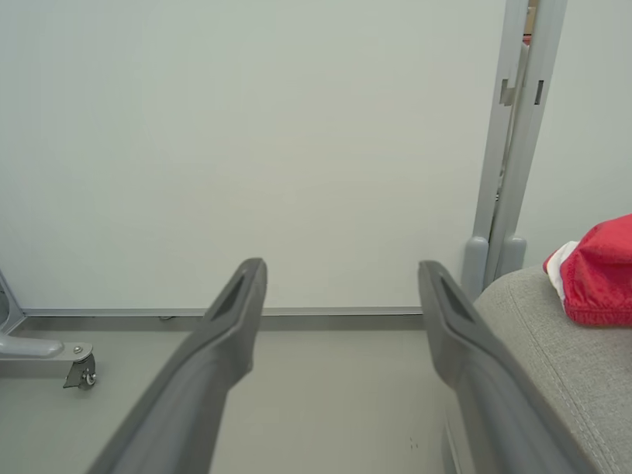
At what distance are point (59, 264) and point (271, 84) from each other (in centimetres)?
56.4

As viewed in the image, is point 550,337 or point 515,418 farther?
point 550,337

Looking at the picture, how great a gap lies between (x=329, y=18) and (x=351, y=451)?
0.65m

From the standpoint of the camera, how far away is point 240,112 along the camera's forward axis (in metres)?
0.61

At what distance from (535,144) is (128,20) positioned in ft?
2.15

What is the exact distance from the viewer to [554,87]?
1.849 feet

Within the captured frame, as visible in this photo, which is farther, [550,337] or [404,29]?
[404,29]

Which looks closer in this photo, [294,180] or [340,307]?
[294,180]

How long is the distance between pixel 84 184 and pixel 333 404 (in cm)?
58.8

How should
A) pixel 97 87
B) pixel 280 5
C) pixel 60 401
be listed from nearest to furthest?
pixel 280 5, pixel 97 87, pixel 60 401

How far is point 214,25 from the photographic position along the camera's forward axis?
55.5 cm

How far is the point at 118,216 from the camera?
71.3cm

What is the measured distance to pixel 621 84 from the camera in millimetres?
552

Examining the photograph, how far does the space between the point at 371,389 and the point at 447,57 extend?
56.5 centimetres

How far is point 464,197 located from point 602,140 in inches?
9.15

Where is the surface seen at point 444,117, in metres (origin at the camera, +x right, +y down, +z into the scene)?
(0.204, -0.189, 0.595)

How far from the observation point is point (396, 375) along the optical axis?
2.326 ft

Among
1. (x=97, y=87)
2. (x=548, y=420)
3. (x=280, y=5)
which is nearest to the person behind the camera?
(x=548, y=420)

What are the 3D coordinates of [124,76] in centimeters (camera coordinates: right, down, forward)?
(-29.8, -25.0, 59.6)

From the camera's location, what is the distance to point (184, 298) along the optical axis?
79.2 centimetres

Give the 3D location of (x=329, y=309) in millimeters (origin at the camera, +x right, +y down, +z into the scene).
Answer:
(28, 148, 780)

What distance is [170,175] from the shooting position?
2.195 ft

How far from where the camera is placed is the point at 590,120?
58.0 centimetres
